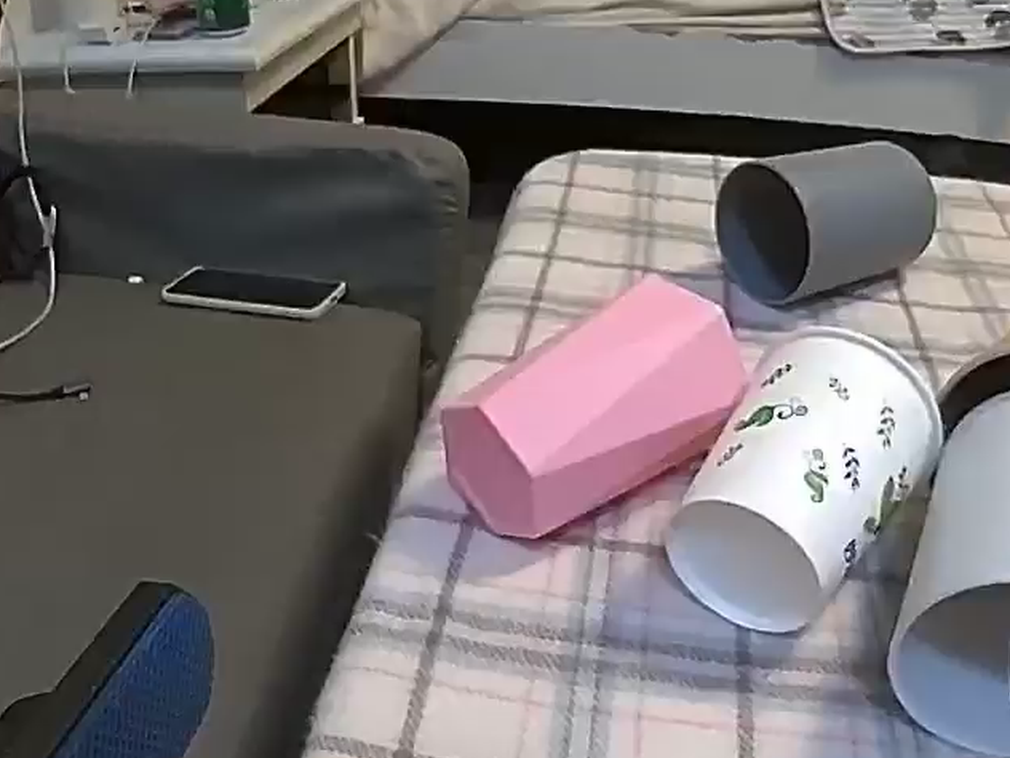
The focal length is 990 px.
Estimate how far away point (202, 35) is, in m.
1.062
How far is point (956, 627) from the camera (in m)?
0.243
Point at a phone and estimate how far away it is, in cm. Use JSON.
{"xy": [254, 291], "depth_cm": 85.9}
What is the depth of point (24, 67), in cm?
102.1
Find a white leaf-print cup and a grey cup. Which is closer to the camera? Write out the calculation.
White leaf-print cup: at (806, 478), depth ≈ 27.6 cm
Grey cup: at (825, 223), depth ≈ 45.0 cm
Compare the depths: 27.6 < 45.0
Closer to the camera: white leaf-print cup
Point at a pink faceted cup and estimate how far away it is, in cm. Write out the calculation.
Location: (590, 406)
Edges: (460, 498), (732, 330)
Apparent size = √((732 − 460)² + (498 − 330)²) = 320 px
Physical size ≈ 11.0 cm
Distance = focal length × physical size ÷ apparent size = 990 × 11.0 ÷ 320 = 34.0 cm
